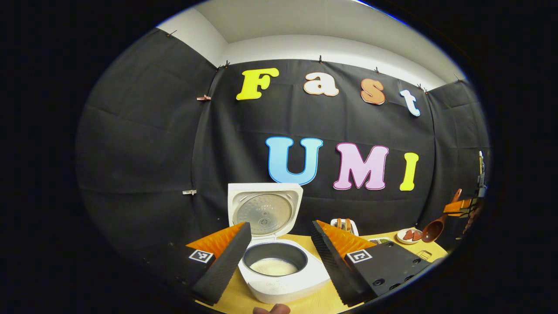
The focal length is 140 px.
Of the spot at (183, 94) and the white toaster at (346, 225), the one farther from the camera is the spot at (183, 94).
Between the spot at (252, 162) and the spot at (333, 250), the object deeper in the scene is the spot at (252, 162).
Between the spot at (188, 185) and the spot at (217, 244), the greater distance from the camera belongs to the spot at (188, 185).
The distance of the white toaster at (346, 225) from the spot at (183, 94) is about 1.21 meters.
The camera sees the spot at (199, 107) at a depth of 0.82 meters.
